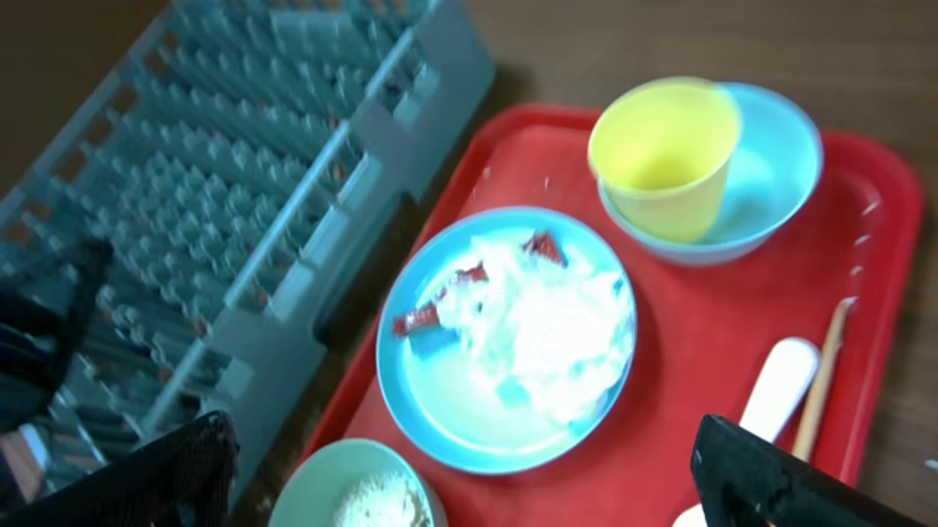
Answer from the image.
Relative to the yellow cup, the gripper is on the left.
Direction to move the gripper sideways, away from the bowl located at [777, 161]: left.
